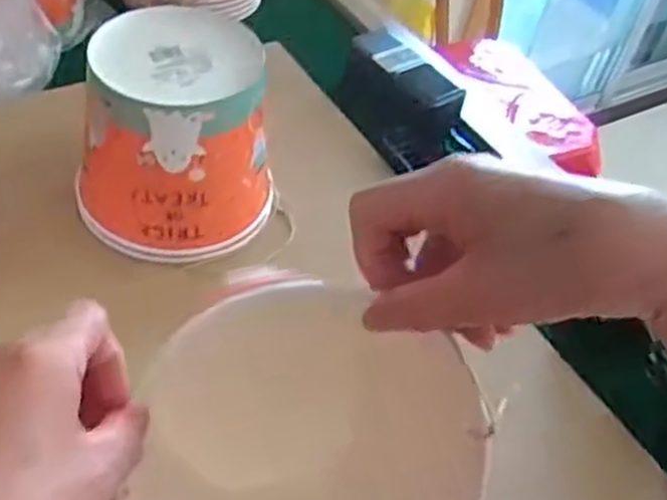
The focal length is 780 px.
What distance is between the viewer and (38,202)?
0.762 m

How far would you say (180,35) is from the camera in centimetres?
58.6

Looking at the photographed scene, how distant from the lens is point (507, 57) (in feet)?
3.938

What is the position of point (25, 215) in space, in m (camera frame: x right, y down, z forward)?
(-0.309, -0.034, 0.759)

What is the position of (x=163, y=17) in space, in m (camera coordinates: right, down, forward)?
(-0.131, -0.180, 0.586)

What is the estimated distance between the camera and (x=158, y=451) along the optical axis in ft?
1.571

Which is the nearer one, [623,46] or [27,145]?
[27,145]

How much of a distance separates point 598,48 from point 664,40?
0.446 m

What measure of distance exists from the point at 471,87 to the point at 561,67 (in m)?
0.893

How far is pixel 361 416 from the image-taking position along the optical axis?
484 millimetres

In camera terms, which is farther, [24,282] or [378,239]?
[24,282]

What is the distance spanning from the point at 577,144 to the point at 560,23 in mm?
883

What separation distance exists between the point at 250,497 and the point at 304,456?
4.1 cm

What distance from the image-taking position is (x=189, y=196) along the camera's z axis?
1.881ft

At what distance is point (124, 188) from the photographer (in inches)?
22.70

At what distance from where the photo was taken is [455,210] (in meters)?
0.309

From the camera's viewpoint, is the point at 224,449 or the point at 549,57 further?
the point at 549,57

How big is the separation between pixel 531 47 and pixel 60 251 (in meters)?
1.367

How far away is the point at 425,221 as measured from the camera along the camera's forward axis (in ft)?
1.043

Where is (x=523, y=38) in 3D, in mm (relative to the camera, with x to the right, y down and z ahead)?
(435, -487, 1819)

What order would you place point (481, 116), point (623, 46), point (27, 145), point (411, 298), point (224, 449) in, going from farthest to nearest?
point (623, 46) → point (481, 116) → point (27, 145) → point (224, 449) → point (411, 298)

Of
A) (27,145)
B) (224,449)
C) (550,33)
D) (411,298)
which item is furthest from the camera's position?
(550,33)

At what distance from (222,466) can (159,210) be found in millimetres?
196
